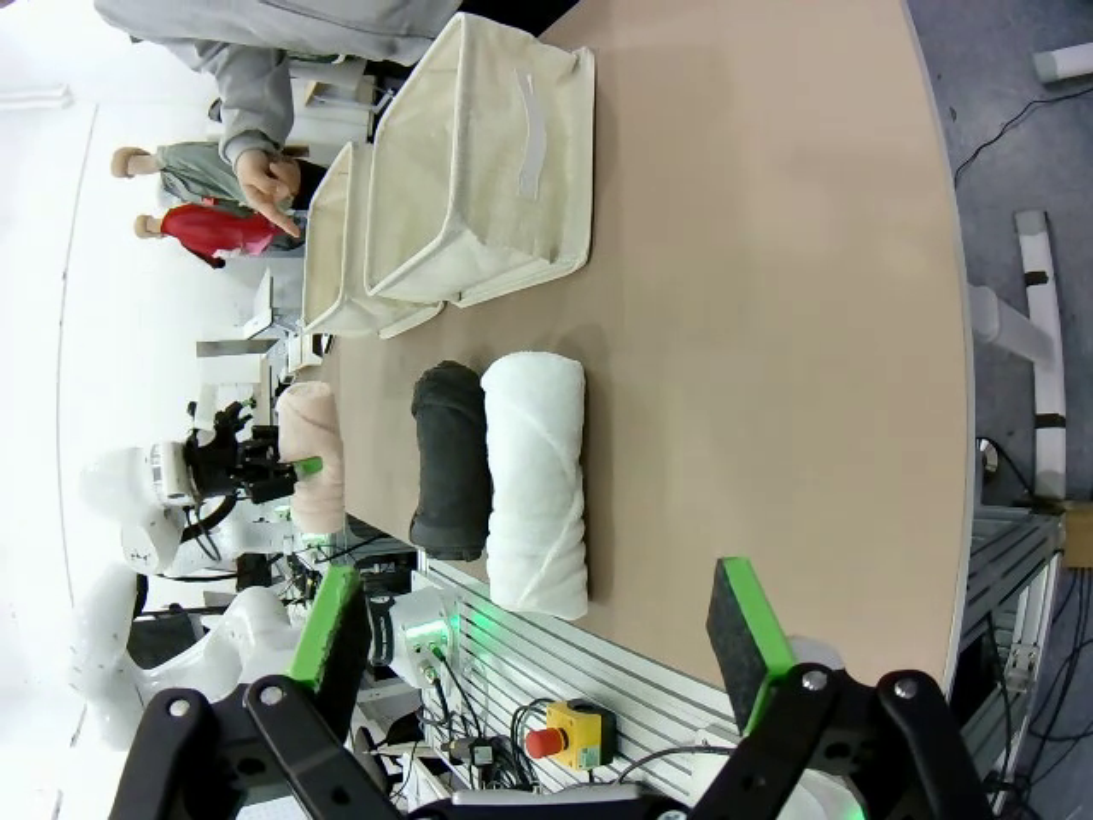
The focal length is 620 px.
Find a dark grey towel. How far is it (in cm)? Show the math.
Location: (450, 525)
Edges: (450, 559), (452, 363)
Apparent size = √((452 - 450)² + (559 - 363)²) = 196 px
Actual size ≈ 20.8 cm
Distance = focal length · actual size / apparent size = 620 · 20.8 / 196 = 65.8 cm
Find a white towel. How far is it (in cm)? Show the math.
Location: (537, 571)
Edges: (532, 352), (536, 612)
Apparent size = √((536 - 532)² + (612 - 352)²) = 260 px
Actual size ≈ 20.7 cm
Distance = focal length · actual size / apparent size = 620 · 20.7 / 260 = 49.4 cm
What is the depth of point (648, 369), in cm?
45.5
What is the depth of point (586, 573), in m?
0.500
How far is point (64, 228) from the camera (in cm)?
364.8
